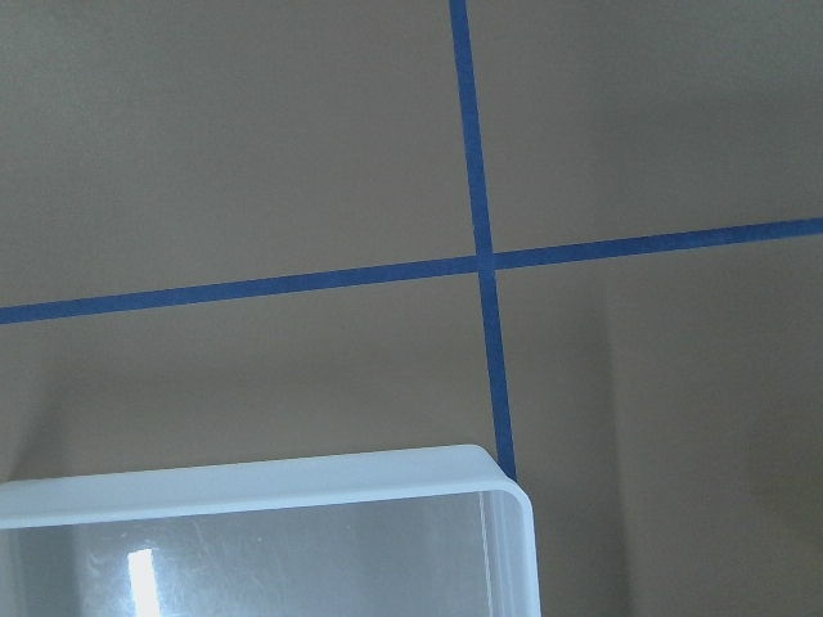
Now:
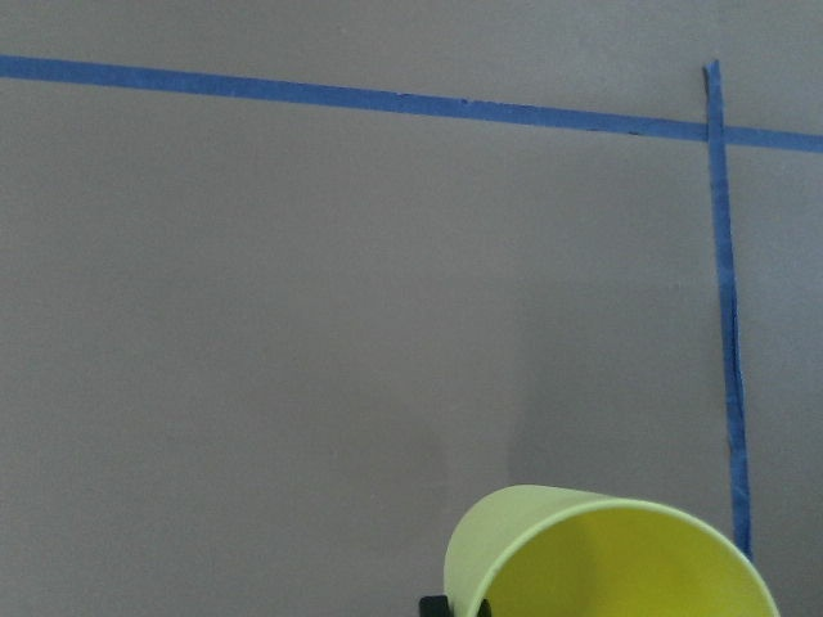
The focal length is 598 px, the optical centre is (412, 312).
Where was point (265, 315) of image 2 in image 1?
[805, 401]
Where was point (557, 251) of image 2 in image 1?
out of view
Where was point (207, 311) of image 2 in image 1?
[764, 403]
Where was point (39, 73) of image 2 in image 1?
[623, 250]
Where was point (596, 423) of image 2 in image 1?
out of view
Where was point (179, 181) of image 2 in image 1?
[731, 312]
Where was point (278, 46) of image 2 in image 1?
[787, 192]
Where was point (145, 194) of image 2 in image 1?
[710, 326]
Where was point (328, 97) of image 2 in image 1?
out of view
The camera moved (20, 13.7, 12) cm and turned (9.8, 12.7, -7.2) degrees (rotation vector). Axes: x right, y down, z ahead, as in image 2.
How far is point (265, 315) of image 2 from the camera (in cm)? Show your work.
Same point in image 1: (805, 401)
Lens distortion: small
Corrected for the turn = (805, 401) rotated by (-9.8, -12.7, 7.2) degrees = (631, 532)
Shift in x = 631 - 265 = 366 px
Pixels from centre = 631 - 412 = 219 px
Depth = (focal length × move right - pixels from centre × move ahead) / shift = (598 × 20 - 219 × 12) / 366 = (11960 - 2628) / 366 = 9332 / 366 = 25.5 cm
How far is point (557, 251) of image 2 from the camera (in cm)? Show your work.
Same point in image 1: out of view, so can't triangulate
Depth by eye ≈ 28.4 cm
